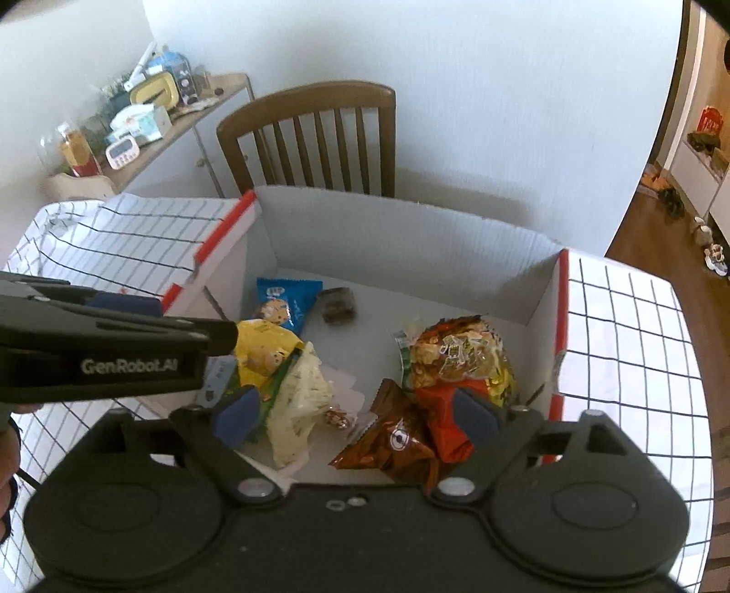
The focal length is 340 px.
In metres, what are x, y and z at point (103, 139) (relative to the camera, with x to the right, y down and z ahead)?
(-0.648, -0.436, 0.597)

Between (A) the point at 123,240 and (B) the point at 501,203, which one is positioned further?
(B) the point at 501,203

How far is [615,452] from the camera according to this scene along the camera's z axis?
0.207ft

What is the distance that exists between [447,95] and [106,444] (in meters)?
1.031

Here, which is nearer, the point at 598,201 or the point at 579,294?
the point at 579,294

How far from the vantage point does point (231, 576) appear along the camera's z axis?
3.5 cm

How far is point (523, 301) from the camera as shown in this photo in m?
0.281

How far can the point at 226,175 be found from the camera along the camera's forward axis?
2.932 feet

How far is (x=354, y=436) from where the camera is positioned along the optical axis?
23.6 cm

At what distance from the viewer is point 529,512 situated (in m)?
0.046

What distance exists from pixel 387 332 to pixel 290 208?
147 mm

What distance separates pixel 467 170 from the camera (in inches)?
39.01

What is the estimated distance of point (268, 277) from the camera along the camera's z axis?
0.358m

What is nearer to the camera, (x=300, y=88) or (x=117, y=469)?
(x=117, y=469)

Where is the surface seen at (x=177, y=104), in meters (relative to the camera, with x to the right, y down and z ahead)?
(-0.551, -0.627, 0.783)

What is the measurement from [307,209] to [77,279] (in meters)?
0.451

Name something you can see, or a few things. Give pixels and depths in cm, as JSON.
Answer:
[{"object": "pale crumpled wrapper", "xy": [297, 402], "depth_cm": 23.4}, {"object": "brown triangular packet", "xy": [388, 445], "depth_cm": 21.4}]

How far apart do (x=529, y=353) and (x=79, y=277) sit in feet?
2.135
